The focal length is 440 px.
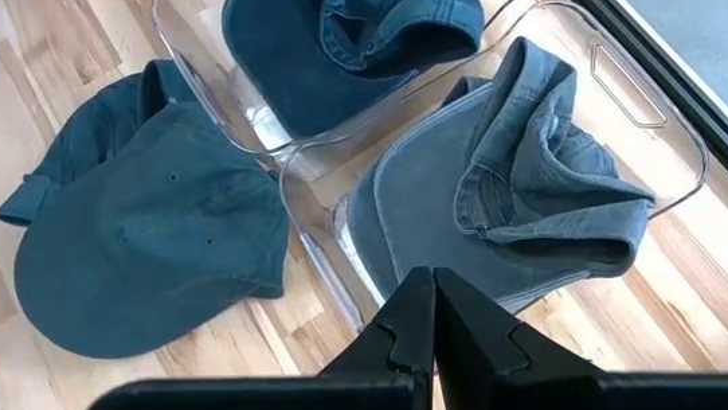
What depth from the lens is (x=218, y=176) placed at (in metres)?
0.320

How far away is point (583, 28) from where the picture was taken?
1.370 ft

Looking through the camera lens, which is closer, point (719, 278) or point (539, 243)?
point (539, 243)

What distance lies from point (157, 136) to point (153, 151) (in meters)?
0.012

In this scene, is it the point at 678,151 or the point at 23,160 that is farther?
the point at 23,160

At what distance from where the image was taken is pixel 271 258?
31.2cm

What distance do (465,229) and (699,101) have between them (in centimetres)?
25.8

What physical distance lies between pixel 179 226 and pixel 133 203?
1.46 inches

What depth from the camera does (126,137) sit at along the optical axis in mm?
417

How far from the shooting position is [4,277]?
16.32 inches

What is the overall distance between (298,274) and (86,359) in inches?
7.65

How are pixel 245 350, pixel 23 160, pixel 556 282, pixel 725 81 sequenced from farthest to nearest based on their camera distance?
pixel 725 81 → pixel 23 160 → pixel 245 350 → pixel 556 282

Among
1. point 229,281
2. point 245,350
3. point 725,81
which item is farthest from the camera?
point 725,81

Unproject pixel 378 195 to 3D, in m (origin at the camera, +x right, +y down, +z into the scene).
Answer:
(0.013, -0.008, 0.366)

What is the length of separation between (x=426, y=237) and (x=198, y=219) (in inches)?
6.75

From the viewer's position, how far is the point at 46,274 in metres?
0.352

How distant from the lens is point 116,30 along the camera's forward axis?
470 millimetres

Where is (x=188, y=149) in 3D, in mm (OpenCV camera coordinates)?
(-124, -39, 319)

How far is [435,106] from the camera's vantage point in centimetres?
41.2

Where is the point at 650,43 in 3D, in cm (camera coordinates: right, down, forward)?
(26.9, -15.2, 39.0)

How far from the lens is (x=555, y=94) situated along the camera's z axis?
305 millimetres

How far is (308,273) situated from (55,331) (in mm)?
196

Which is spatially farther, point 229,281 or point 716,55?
point 716,55
